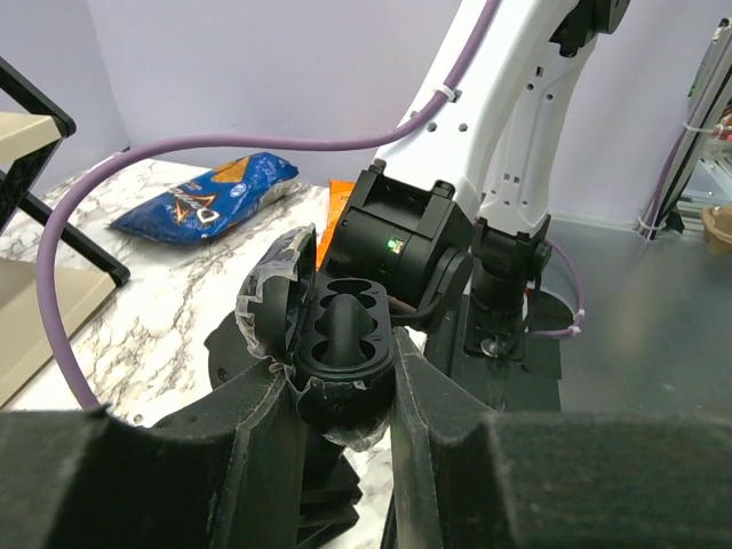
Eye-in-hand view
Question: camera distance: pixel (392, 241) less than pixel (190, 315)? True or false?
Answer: True.

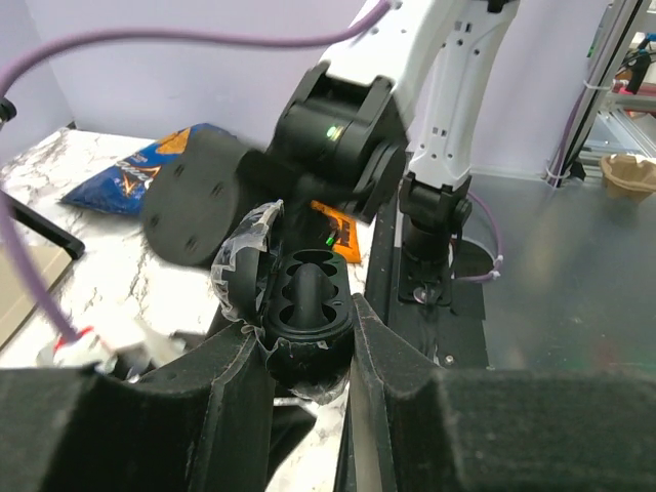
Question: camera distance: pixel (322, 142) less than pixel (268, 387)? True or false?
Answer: False.

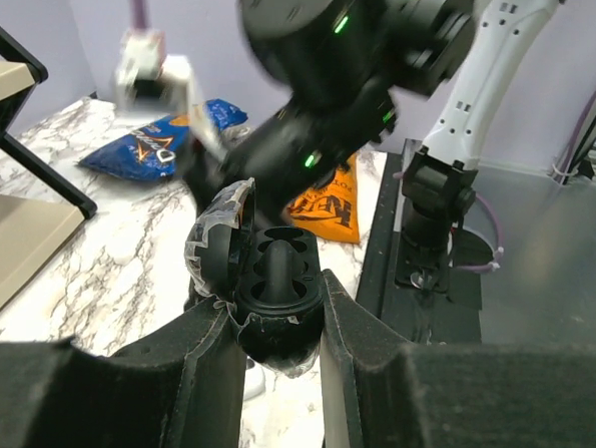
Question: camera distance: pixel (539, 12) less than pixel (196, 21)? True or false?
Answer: True.

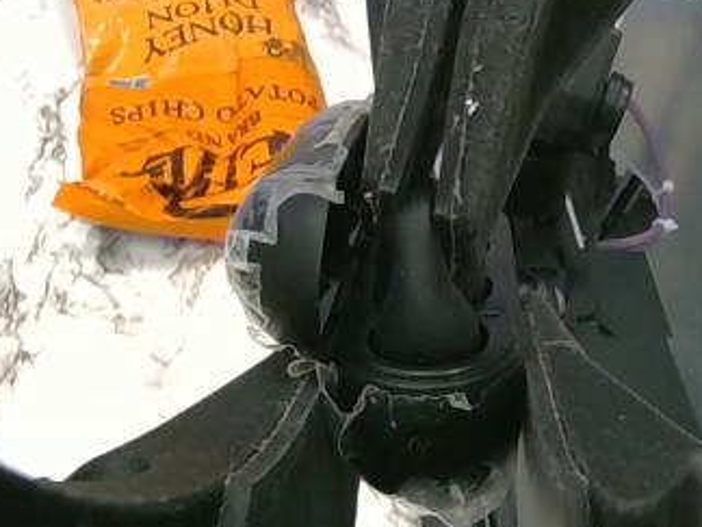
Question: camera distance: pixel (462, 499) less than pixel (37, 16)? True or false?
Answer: True.

